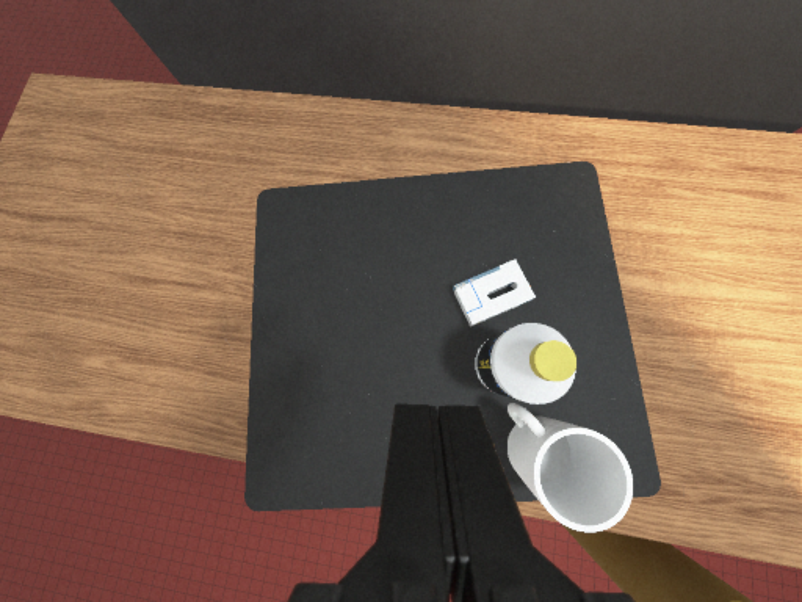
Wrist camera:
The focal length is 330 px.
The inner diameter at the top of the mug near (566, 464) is 6.9 centimeters.
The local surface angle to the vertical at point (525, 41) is 0°.
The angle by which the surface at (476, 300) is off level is 0°.
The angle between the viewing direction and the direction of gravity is 13°.
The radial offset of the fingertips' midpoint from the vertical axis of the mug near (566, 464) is 14.5 centimeters.
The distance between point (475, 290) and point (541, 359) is 16.0 centimeters.
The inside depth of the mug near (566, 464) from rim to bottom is 9.8 centimeters.
